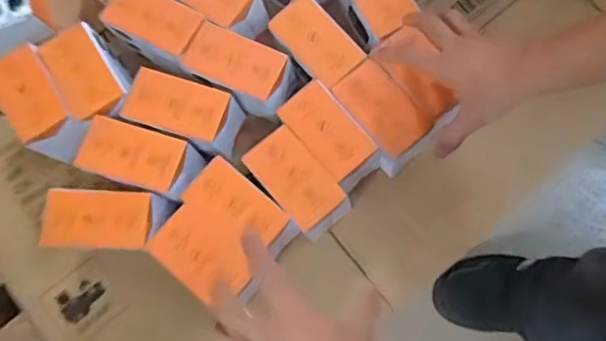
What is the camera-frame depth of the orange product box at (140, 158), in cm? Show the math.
Opposite edges: (83, 139), (198, 176)
Actual span across the line of sight ~ 14.1 cm
Apparent span = sqrt((198 - 83)**2 + (176 - 139)**2) = 121 px
Focal length ~ 580 px
Depth = focal length * actual span / apparent span = 580 * 14.1 / 121 = 67.6 cm
